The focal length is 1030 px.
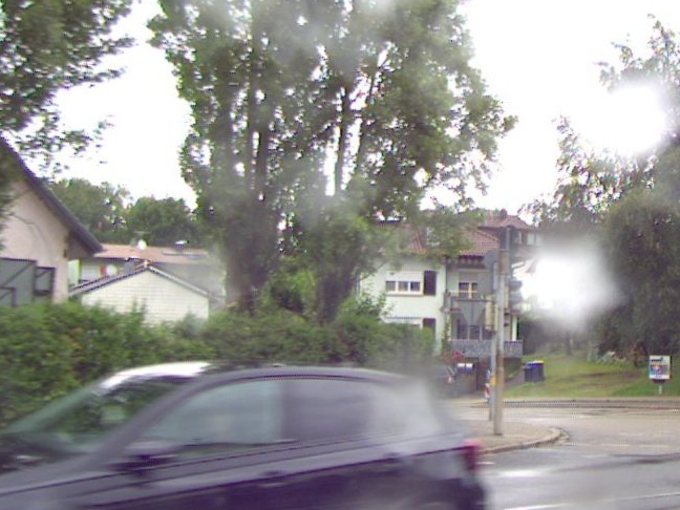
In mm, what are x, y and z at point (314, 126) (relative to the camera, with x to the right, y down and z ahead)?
(-418, -2143, 18435)

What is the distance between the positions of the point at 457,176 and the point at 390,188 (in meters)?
4.28

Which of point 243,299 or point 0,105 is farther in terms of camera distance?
point 243,299

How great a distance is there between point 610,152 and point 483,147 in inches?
1178

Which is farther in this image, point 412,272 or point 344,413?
point 412,272

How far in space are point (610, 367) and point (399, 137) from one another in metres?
41.3

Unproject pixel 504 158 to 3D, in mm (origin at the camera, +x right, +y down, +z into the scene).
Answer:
(3295, -1825, 20716)

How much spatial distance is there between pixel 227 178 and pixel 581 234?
103ft

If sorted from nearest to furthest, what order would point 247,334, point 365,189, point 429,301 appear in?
point 247,334
point 365,189
point 429,301

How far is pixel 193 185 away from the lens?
17.6 metres

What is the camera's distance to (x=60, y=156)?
48.1 feet

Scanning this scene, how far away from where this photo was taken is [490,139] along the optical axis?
2175 centimetres

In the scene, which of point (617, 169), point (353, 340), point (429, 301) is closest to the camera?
point (353, 340)

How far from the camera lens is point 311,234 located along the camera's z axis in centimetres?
1685

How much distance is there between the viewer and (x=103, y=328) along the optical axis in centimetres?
1358

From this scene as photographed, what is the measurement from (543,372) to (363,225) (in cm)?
4207

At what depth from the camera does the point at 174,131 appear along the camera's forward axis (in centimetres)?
1703

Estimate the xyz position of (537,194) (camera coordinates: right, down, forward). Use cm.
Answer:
(951, -274, 4955)

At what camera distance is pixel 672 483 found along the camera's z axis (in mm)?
11368

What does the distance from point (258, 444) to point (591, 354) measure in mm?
58073

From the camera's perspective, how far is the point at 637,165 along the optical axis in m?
46.2

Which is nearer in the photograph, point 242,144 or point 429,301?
point 242,144

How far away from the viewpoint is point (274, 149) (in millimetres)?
17649
